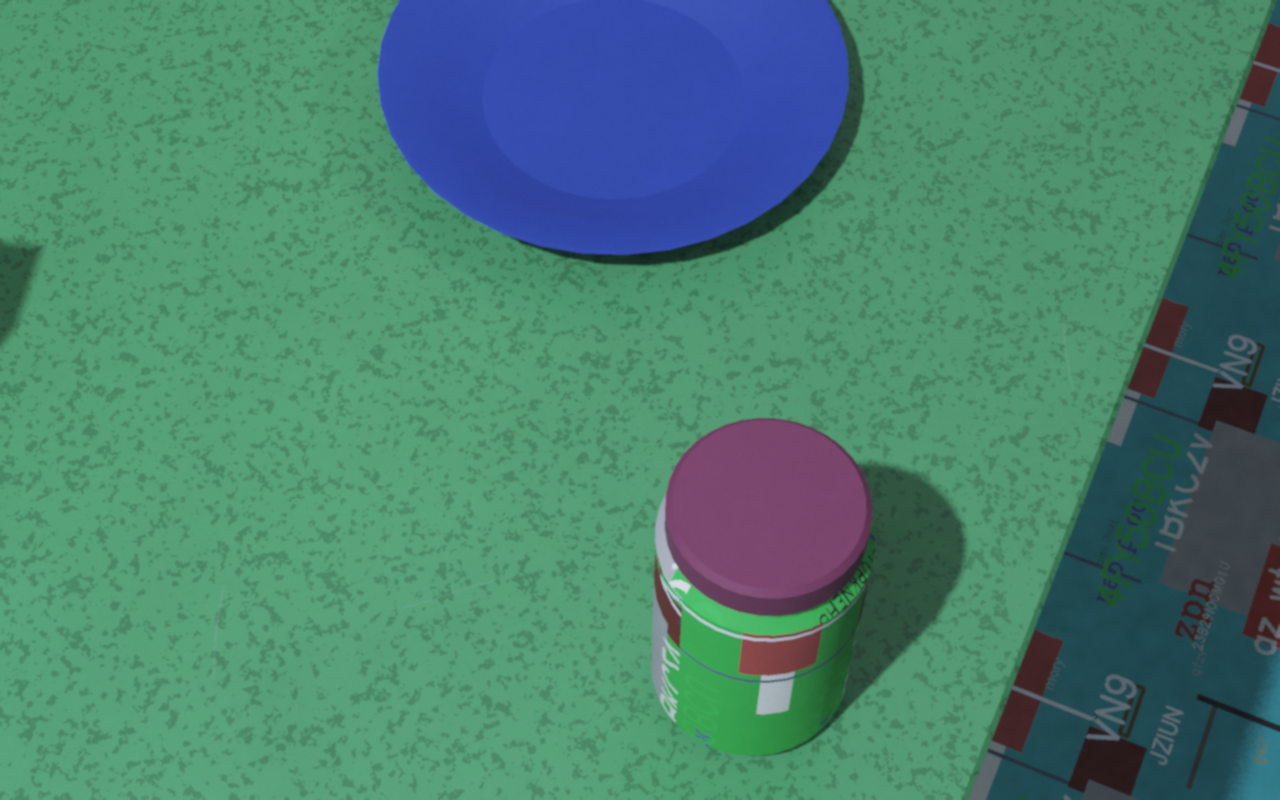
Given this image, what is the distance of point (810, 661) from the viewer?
627mm

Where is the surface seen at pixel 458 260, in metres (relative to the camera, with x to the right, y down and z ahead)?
(-0.068, -0.052, 0.790)

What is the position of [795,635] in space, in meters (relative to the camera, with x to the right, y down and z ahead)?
(0.045, 0.068, 0.607)

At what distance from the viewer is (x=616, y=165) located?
81.0cm

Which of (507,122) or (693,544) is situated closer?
(693,544)

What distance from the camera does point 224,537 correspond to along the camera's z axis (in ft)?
2.383

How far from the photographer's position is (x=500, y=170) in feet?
2.638

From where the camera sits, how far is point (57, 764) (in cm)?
68.1

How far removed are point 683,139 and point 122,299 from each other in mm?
221

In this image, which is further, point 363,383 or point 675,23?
point 675,23

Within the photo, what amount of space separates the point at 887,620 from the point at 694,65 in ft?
0.821

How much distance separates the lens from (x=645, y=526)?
28.75 inches

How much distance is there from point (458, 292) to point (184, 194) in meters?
0.116

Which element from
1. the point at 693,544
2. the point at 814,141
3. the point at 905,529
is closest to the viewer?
the point at 693,544

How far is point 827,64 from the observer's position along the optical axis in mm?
818

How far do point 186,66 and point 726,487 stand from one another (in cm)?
34.8

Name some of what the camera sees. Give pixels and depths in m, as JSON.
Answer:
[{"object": "jar", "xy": [759, 584], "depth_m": 0.591}]

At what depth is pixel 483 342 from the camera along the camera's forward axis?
30.34 inches
